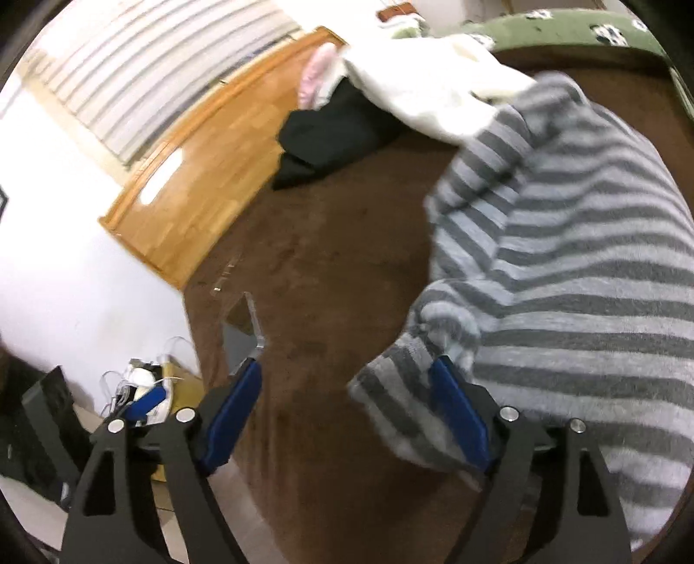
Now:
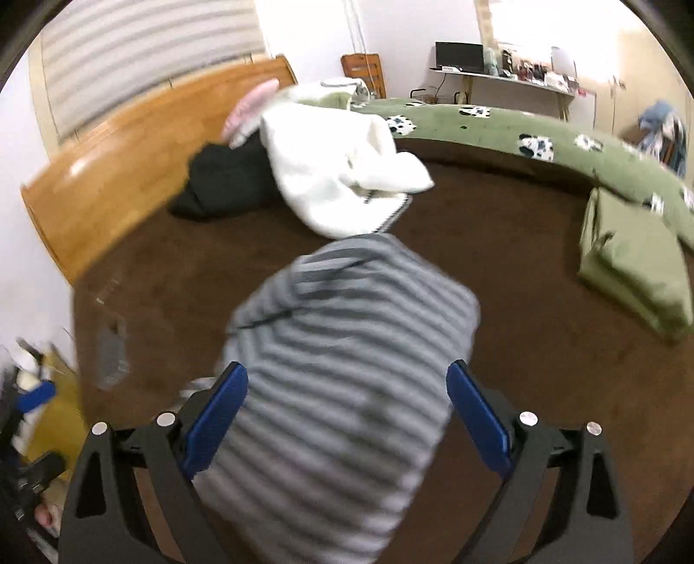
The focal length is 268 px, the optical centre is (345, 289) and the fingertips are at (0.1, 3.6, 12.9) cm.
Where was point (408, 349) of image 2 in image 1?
[660, 177]
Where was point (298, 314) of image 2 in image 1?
[524, 168]
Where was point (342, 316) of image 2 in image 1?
[580, 154]
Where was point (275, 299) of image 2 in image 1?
[479, 166]
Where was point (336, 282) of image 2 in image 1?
[558, 117]
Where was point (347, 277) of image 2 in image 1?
[566, 111]
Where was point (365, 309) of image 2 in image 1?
[601, 140]
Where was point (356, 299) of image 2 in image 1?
[584, 133]
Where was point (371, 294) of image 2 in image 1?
[594, 127]
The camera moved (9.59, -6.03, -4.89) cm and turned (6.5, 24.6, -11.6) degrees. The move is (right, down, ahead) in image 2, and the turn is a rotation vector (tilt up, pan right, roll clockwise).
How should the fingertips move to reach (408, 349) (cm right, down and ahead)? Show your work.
Match in image 1: (660, 177)
Lens distortion: too large to triangulate
Depth by eye ≈ 17.4 cm
Right of the camera ≈ 4.2 cm
Down from the camera ≈ 4.1 cm
Offset = (right, down, depth) - fingertips = (4.2, 4.1, 17.4) - (0.1, 3.6, 12.9) = (4.1, 0.5, 4.5) cm
Between the fingers? no
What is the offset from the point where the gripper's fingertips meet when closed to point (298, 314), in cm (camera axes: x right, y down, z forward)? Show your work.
Match in image 1: (524, 168)
Lens distortion: too large to triangulate
Depth by eye ≈ 21.3 cm
Right of the camera ≈ -3.9 cm
Down from the camera ≈ 2.0 cm
Offset = (right, down, depth) - fingertips = (-3.9, 2.0, 21.3) - (0.1, 3.6, 12.9) = (-4.0, -1.6, 8.4) cm
Between the fingers? no
